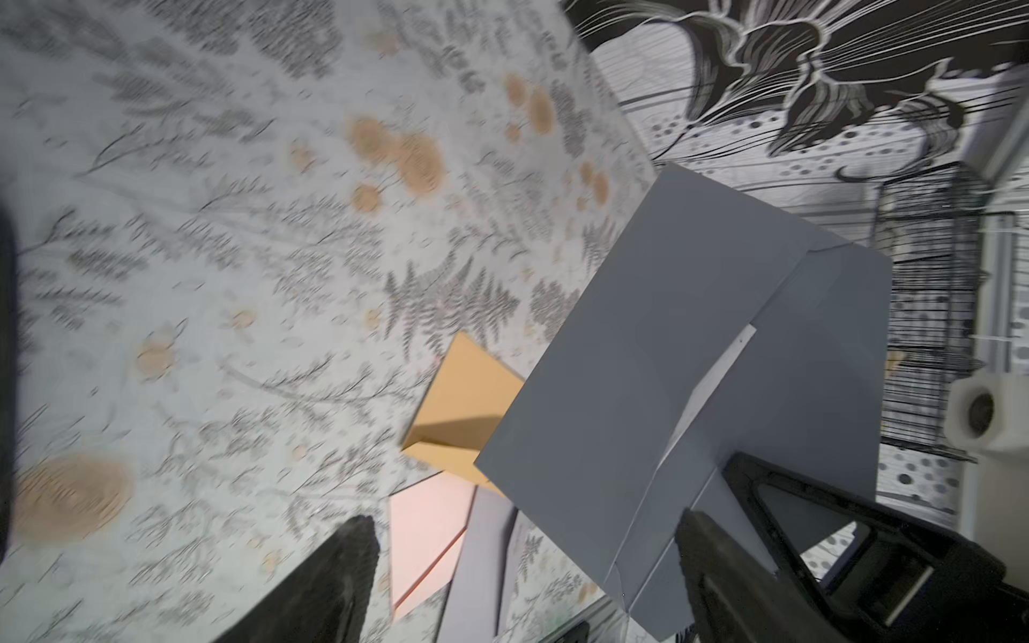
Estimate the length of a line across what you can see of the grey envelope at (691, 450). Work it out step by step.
Physical span ≈ 21.5 cm
Edges: (603, 588), (832, 234)
Span in pixels = √((832 - 603)² + (588 - 234)²) = 422 px
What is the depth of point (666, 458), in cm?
19.1
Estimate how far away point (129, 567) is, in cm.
18.7
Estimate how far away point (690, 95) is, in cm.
52.2
